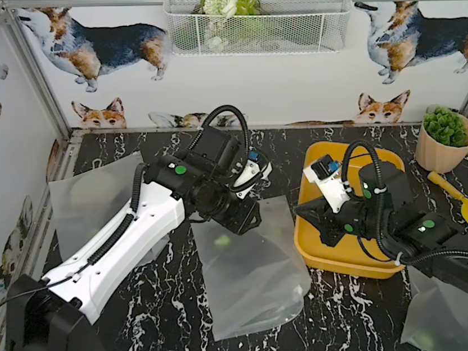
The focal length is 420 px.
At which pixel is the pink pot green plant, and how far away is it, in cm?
(446, 137), 105.7 cm
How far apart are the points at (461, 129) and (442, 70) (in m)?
0.180
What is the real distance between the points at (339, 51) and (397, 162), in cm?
32.9
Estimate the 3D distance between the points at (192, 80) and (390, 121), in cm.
60.9
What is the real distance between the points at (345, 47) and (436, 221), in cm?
49.9
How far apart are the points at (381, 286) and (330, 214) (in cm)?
33.3
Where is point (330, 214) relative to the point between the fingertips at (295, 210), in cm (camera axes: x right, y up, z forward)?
4.8, 0.3, -9.5
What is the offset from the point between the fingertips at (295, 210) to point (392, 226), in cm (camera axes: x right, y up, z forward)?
12.1, -0.4, -18.3
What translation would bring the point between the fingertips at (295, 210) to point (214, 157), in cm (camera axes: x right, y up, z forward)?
-14.1, 9.8, -17.4
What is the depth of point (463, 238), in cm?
57.0
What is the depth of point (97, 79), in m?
1.142
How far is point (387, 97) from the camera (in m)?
1.223
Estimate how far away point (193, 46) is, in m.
0.914
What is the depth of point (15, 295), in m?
0.437
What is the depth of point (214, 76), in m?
1.146
